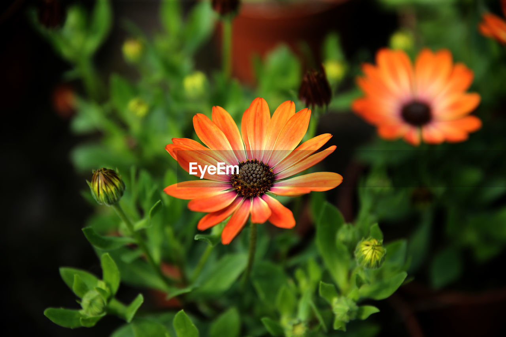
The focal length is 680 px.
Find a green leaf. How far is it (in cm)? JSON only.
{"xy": [331, 244], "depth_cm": 27.1}
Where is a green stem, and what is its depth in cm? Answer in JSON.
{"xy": [142, 243], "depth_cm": 25.0}
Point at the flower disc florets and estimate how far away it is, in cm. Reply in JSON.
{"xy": [252, 178], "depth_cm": 23.6}
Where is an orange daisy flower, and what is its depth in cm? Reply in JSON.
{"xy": [253, 166], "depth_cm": 24.0}
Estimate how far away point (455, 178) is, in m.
0.35
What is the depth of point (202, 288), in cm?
27.0
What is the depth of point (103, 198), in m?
0.23
